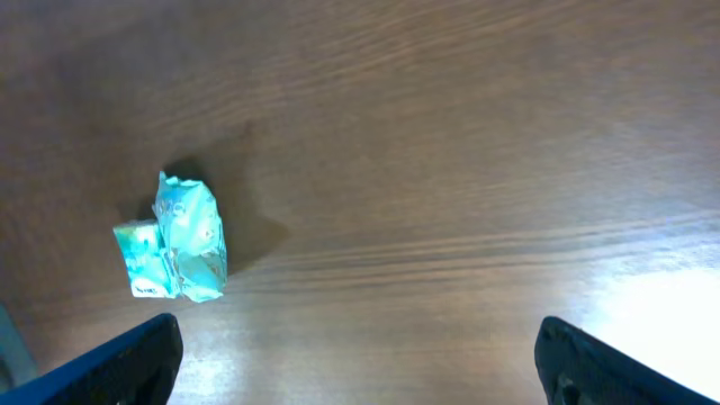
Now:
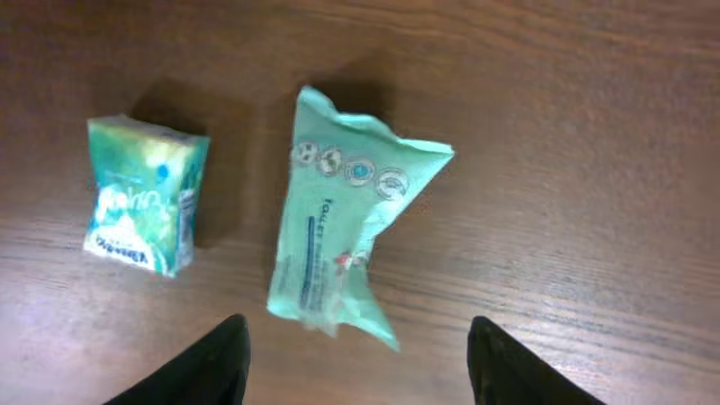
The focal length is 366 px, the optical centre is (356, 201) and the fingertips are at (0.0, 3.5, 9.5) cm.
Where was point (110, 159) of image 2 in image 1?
[125, 244]
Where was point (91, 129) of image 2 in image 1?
[115, 232]
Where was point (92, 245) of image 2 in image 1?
[135, 291]
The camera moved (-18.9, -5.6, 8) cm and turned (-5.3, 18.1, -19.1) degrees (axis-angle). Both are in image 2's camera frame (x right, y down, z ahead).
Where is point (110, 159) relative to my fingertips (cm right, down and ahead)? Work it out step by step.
In image 1: (125, 244)
Lens distortion: small
With the camera's turn undone = (125, 244) rotated by (5.3, -18.1, 19.1) degrees = (-81, 92)
Parallax in x = -81 - 110 = -191 px
Pixels from centre = -81 - 356 = -437 px
Depth = (focal length · move right - pixels from centre · move ahead) / parallax = (366 · (-18.9) - (-437) · 8) / (-191) = (-6917.4 - (-3496)) / (-191) = -3421.4 / (-191) = 17.9 cm
Right of the camera ≈ -12.2 cm
Down from the camera ≈ -2.1 cm
From the fingertips = (right, down, depth) - fingertips = (-12.2, -2.1, 17.9) - (0.0, 3.5, 9.5) = (-12.2, -5.6, 8.4) cm
Between the fingers? no
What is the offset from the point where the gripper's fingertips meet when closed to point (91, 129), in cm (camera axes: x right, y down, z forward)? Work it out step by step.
In image 1: (115, 232)
Lens distortion: small
With the camera's turn undone = (115, 232) rotated by (5.3, -18.1, 19.1) degrees = (-93, 71)
Parallax in x = -93 - 91 = -184 px
Pixels from centre = -93 - 356 = -449 px
Depth = (focal length · move right - pixels from centre · move ahead) / parallax = (366 · (-18.9) - (-449) · 8) / (-184) = (-6917.4 - (-3592)) / (-184) = -3325.4 / (-184) = 18.1 cm
Right of the camera ≈ -13.3 cm
Down from the camera ≈ -3.6 cm
From the fingertips = (right, down, depth) - fingertips = (-13.3, -3.6, 18.1) - (0.0, 3.5, 9.5) = (-13.3, -7.1, 8.6) cm
Between the fingers? no
